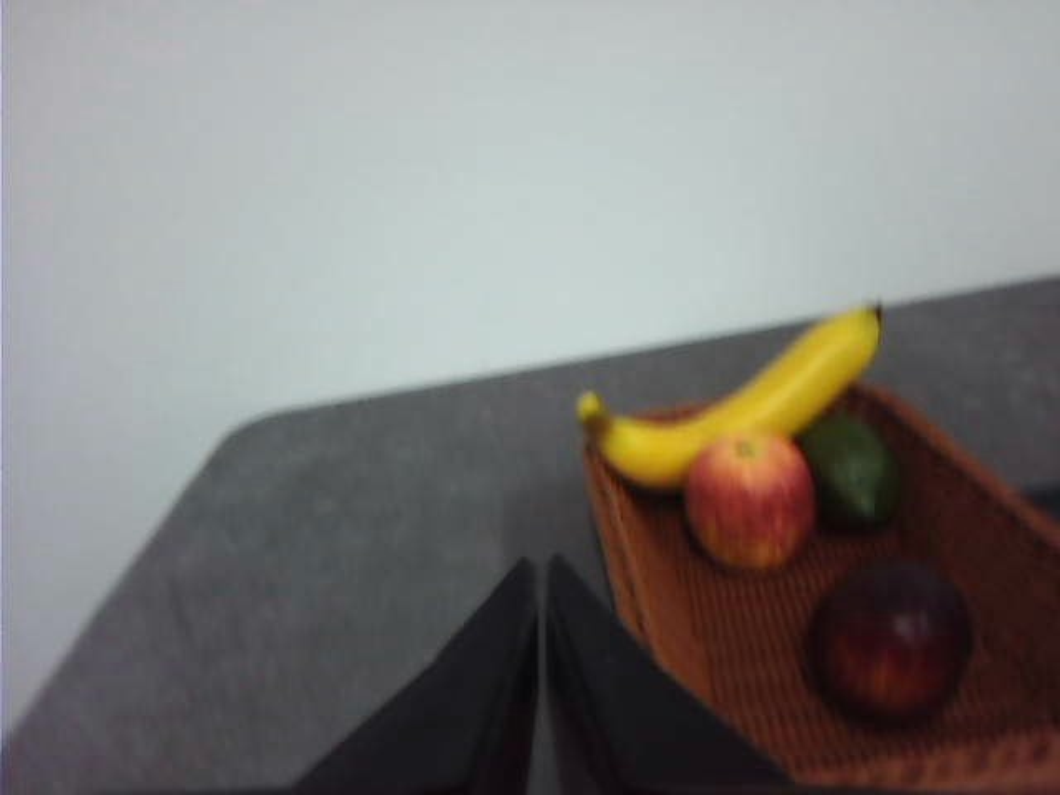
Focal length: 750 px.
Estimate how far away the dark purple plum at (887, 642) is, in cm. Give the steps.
True size ≈ 6.3 cm
Opposite edges: (887, 558), (887, 721)
Apparent size = 721 - 558 = 163 px
Distance = focal length · true size / apparent size = 750 · 6.3 / 163 = 29.0 cm
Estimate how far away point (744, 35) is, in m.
0.649
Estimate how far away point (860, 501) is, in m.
0.402
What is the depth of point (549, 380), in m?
0.737
